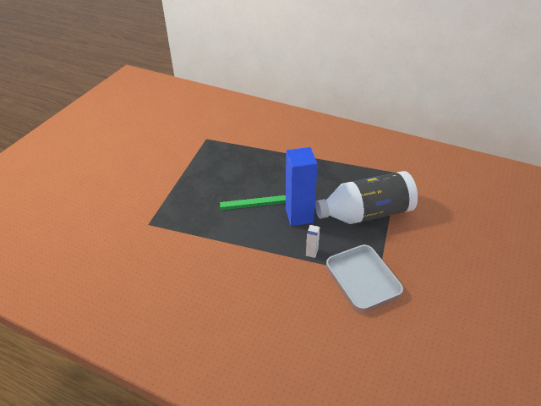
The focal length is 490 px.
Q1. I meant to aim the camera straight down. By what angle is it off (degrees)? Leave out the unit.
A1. 47

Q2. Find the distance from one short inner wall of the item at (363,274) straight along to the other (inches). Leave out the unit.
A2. 4

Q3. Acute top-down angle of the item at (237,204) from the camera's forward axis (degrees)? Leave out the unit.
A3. 83

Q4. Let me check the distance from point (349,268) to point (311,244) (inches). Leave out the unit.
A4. 3

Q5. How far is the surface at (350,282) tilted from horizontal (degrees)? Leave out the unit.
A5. 0

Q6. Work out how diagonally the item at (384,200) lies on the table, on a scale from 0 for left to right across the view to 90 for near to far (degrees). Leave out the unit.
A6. 16

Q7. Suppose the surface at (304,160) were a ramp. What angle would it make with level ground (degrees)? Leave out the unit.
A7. 1

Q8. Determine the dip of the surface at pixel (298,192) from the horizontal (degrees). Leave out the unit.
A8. 90

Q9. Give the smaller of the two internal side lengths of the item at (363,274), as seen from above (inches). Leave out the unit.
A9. 3

